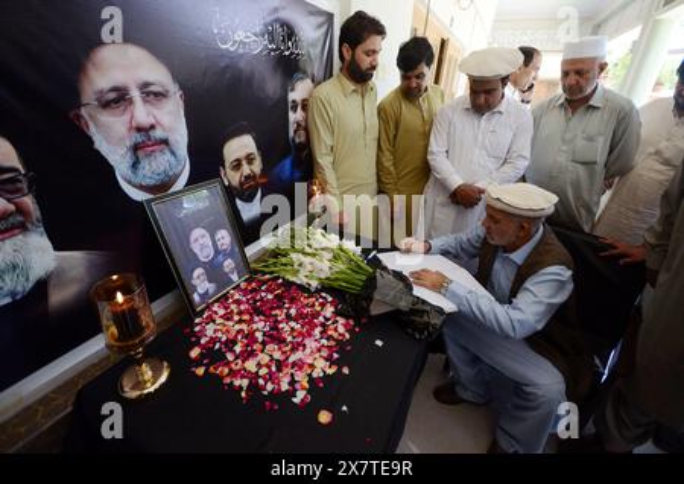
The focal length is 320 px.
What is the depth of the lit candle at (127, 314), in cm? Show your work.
Edge pixels: (119, 291), (131, 341)
True size ≈ 13.2 cm
Size in the image = √((131 − 119)² + (341 − 291)²) = 51 px
Distance = focal length × true size / size in the image = 320 × 13.2 / 51 = 82.8 cm
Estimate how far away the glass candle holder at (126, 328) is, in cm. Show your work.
Edge pixels: (113, 274), (149, 393)
True size ≈ 33.1 cm
Size in the image = √((149 − 113)² + (393 − 274)²) = 124 px
Distance = focal length × true size / size in the image = 320 × 33.1 / 124 = 85.4 cm
